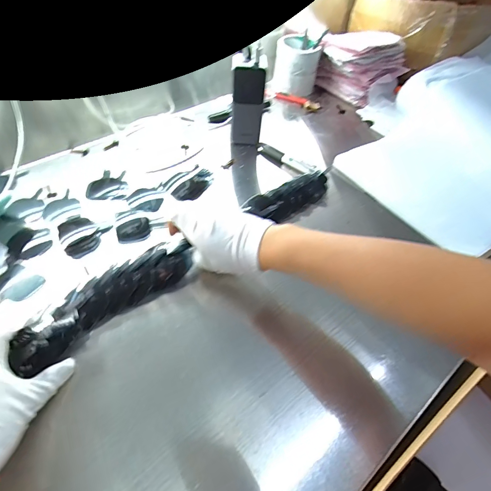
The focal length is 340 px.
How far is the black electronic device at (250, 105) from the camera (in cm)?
55.6
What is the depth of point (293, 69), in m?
0.677
